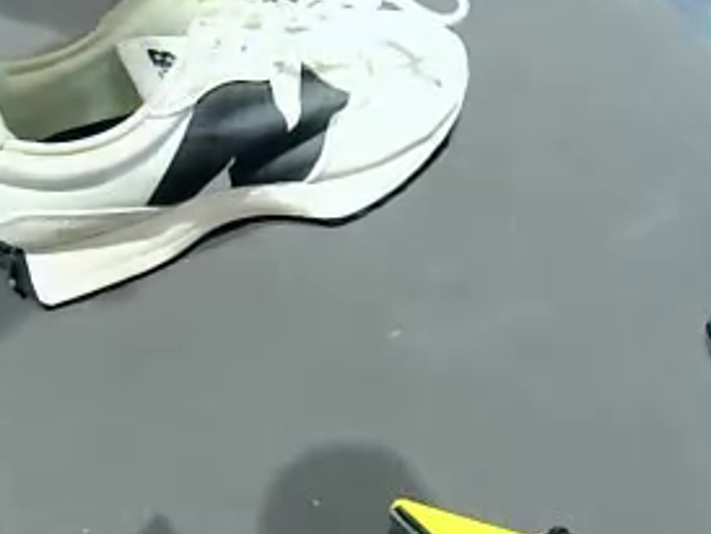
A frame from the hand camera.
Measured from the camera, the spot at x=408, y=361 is ten inches away.
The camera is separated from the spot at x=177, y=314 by ten inches.
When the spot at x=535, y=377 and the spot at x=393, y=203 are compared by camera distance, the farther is the spot at x=393, y=203.
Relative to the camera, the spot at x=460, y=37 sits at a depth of sixteen inches.
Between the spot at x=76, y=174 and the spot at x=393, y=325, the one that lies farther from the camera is the spot at x=393, y=325.
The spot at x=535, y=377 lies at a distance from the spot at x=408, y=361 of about three inches.
